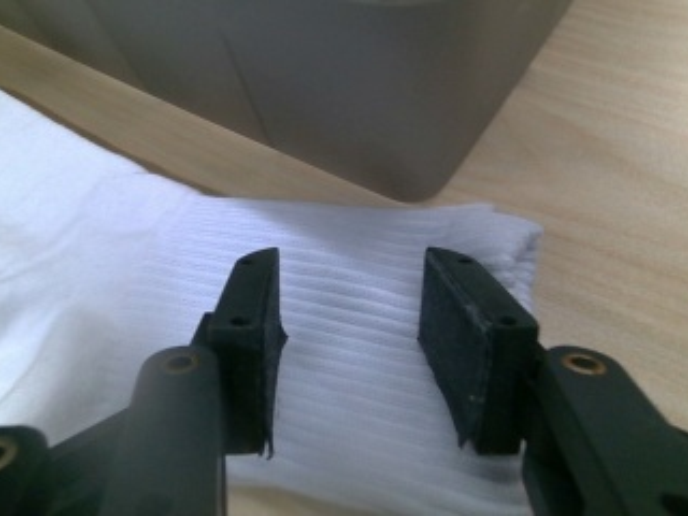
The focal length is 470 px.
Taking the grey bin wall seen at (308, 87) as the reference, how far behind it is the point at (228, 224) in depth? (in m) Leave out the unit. 0.027
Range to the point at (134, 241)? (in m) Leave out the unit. 0.142
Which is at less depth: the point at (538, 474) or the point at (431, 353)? point at (538, 474)
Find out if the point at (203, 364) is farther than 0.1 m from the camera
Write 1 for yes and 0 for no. 0
